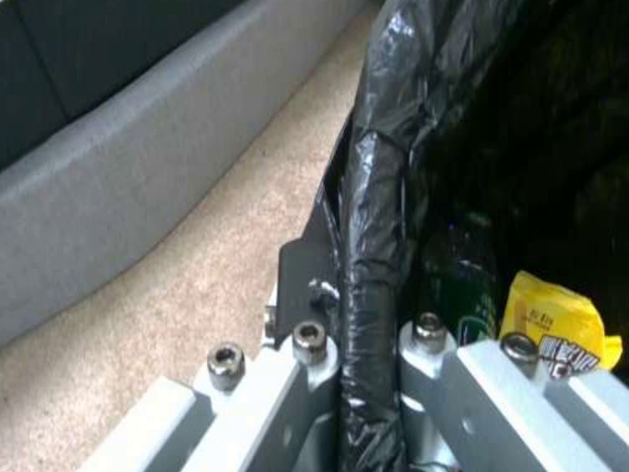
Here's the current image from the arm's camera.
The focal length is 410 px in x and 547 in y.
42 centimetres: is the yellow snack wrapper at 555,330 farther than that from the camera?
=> no
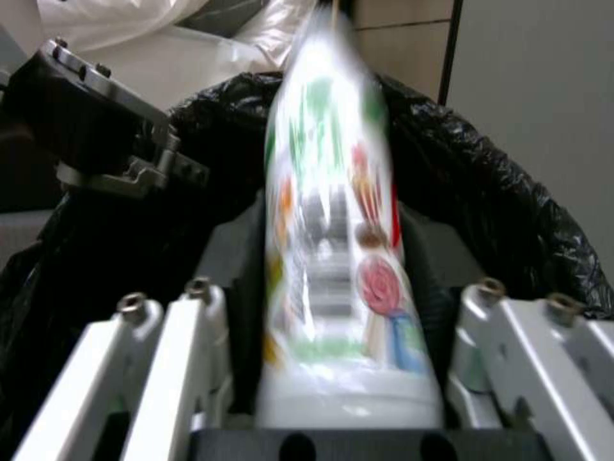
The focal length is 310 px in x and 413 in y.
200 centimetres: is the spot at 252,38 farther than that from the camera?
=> no
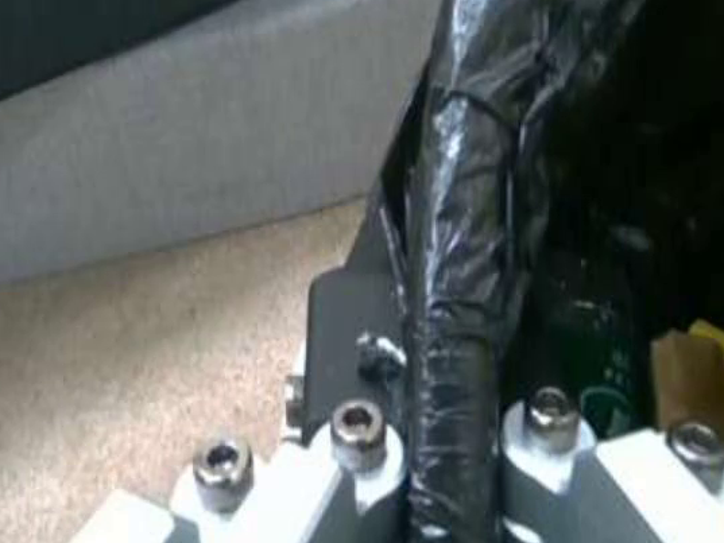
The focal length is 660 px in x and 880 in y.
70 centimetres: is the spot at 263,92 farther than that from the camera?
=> no
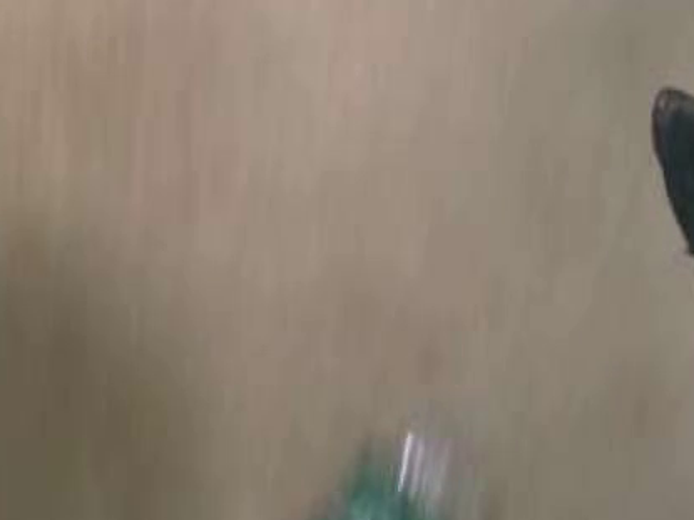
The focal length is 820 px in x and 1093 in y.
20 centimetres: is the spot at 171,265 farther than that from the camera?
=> yes
